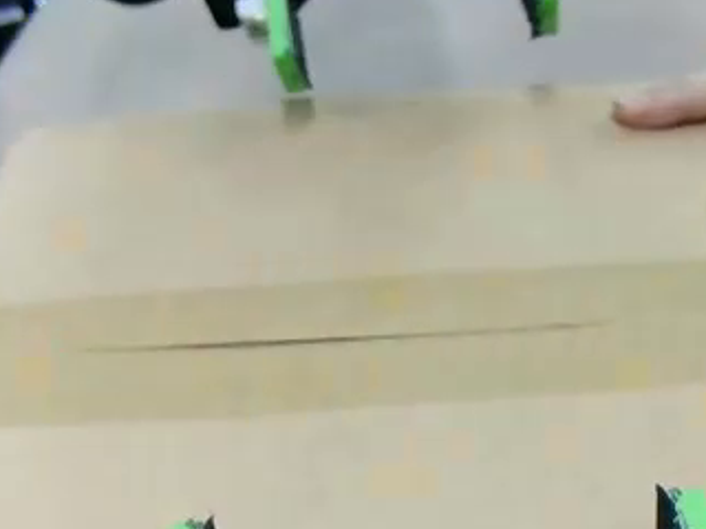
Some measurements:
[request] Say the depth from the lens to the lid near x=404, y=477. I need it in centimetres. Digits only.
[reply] 17.4
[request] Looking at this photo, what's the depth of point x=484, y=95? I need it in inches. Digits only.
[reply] 11.9
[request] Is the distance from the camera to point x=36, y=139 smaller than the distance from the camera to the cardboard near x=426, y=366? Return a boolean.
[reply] False
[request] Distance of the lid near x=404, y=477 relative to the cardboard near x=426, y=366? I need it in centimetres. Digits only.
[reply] 4.0
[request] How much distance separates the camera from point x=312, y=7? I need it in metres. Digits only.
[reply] 0.593
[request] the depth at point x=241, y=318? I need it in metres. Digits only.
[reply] 0.227
